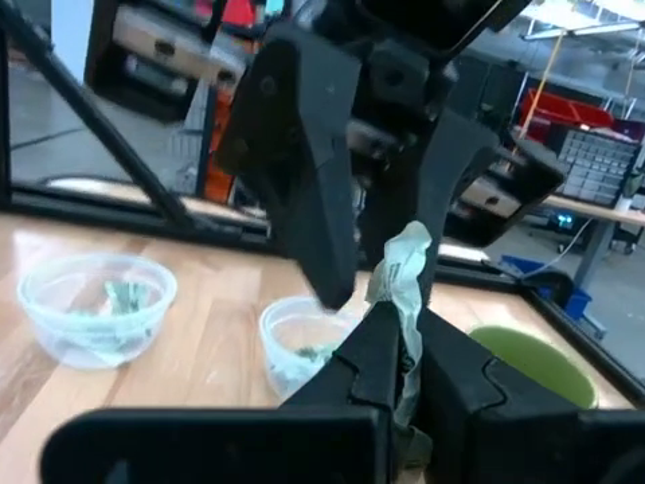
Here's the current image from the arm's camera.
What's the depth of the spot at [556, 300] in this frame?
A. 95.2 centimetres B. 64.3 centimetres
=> B
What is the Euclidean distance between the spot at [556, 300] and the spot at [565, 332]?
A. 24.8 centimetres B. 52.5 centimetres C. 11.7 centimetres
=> C
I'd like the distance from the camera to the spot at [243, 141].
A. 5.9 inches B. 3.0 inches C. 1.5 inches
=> A
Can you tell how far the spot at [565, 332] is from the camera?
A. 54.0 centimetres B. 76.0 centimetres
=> A
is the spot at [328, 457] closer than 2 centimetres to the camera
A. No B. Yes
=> A
